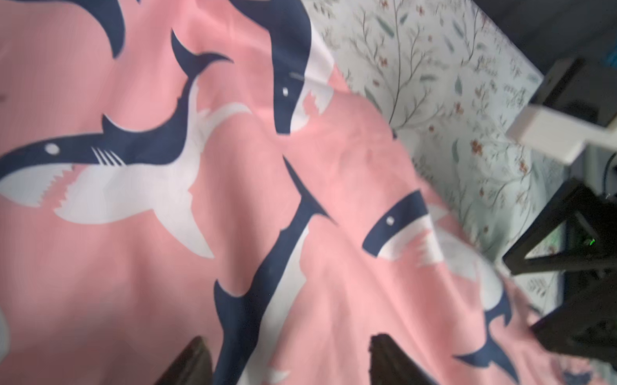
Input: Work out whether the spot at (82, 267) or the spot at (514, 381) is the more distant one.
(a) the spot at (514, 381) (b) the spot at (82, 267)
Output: a
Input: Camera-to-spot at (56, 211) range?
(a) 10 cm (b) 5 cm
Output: a
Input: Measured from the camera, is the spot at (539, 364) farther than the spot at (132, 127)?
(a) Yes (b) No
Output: a
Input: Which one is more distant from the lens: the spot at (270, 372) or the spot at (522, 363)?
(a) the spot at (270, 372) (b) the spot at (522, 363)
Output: b
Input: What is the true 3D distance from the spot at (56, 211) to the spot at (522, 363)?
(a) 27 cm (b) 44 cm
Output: a
